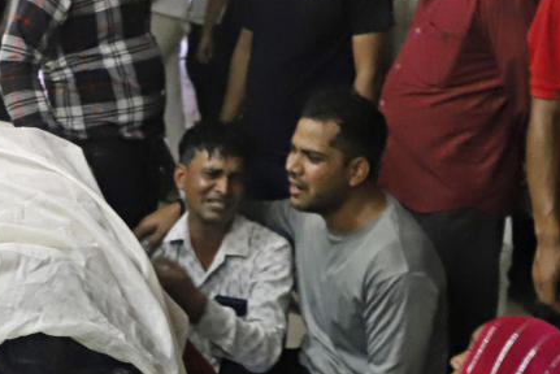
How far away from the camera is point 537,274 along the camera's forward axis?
2324 millimetres

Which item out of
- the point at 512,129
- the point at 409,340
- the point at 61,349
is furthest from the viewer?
the point at 512,129

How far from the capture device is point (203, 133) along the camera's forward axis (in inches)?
94.3

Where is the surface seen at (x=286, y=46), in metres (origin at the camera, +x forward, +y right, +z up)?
(2.92, 0.02, 0.36)

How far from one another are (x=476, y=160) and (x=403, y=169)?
0.18 m

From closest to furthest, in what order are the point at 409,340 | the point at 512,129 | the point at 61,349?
1. the point at 61,349
2. the point at 409,340
3. the point at 512,129

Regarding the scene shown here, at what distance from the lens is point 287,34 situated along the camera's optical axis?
2.92 metres

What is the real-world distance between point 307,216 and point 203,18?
2.76m

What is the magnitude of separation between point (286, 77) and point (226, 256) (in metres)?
0.69

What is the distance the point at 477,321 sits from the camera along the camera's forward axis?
8.76 ft

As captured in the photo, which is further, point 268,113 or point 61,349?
point 268,113

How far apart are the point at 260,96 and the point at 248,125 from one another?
0.33 ft

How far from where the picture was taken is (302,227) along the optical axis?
247 centimetres

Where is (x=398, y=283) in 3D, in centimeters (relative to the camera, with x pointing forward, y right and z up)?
(215, 22, -18)

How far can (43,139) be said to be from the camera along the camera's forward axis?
2034 millimetres

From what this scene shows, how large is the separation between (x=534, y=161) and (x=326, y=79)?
2.76 ft

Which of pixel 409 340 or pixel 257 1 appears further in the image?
pixel 257 1

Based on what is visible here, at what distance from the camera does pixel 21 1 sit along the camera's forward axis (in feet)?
7.88

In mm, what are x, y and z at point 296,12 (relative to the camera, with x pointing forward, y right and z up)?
(2889, 42, 439)

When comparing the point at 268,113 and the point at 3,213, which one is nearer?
the point at 3,213

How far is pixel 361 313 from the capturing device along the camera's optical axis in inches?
88.2

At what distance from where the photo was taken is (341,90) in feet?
7.76

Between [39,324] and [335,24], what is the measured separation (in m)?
1.56
